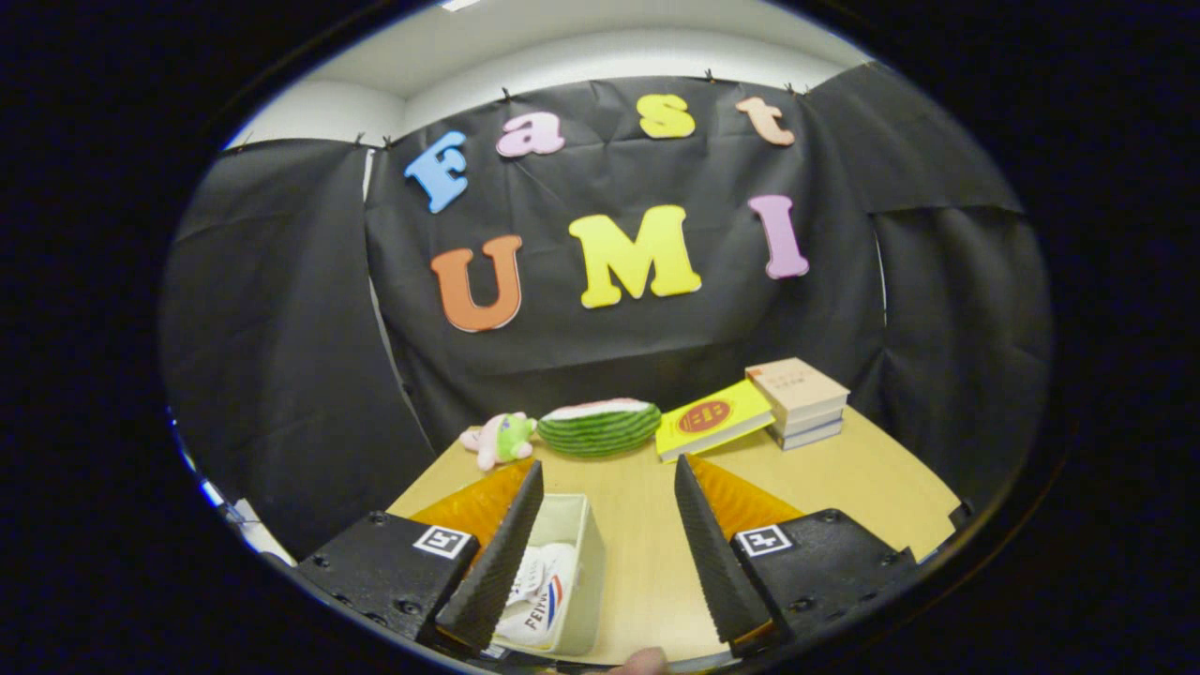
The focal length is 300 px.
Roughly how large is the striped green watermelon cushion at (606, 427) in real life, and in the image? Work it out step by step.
Actual span ≈ 27.7 cm
Opposite edges: (542, 438), (659, 419)
Span in pixels = √((659 − 542)² + (438 − 419)²) = 119 px
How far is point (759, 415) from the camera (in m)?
0.565
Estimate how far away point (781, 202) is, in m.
0.725
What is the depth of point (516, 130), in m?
0.704
